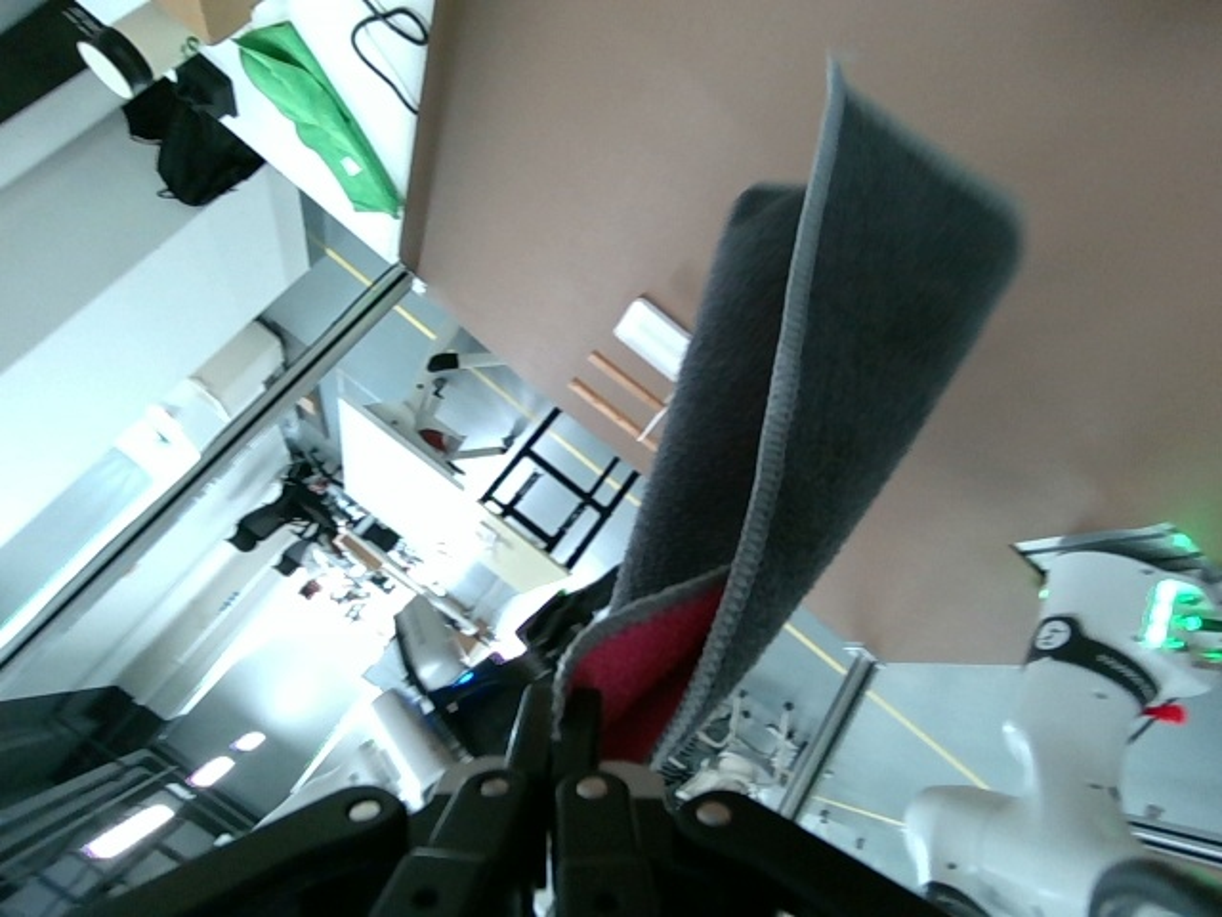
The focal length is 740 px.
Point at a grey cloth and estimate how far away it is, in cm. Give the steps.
Position in the image: (854, 285)
Edges: (642, 620), (930, 149)
Size in pixels = sqrt((930 - 642)^2 + (620 - 149)^2) = 552 px
Real size ≈ 13.7 cm
Distance from the camera = focal length * real size / size in pixels = 740 * 13.7 / 552 = 18.4 cm
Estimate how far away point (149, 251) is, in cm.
222.9
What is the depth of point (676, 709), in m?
0.165
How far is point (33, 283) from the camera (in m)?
2.084
